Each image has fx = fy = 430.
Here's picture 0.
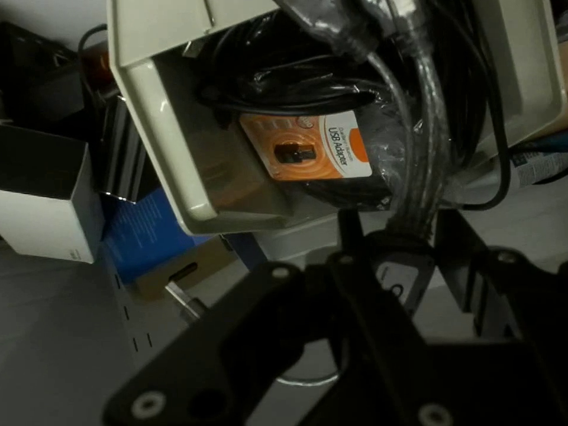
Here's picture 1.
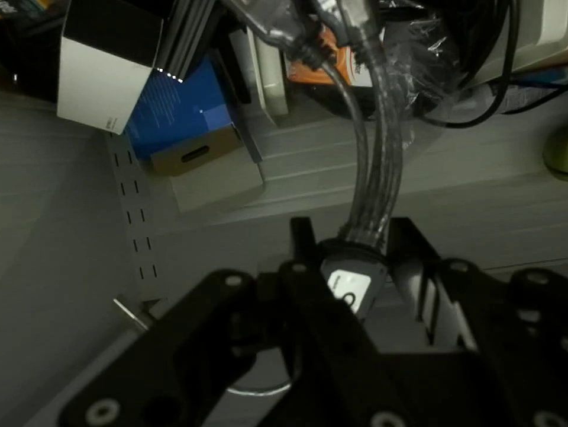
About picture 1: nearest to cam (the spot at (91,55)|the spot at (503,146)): The spot at (91,55)
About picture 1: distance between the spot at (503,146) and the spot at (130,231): 18 inches
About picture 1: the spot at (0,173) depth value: 15 inches
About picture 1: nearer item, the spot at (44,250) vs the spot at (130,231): The spot at (44,250)
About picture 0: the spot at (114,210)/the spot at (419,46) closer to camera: The spot at (419,46)
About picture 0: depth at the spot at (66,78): 12 inches
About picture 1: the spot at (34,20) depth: 12 inches
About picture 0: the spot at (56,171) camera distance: 11 inches
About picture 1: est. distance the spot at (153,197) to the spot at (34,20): 10 inches
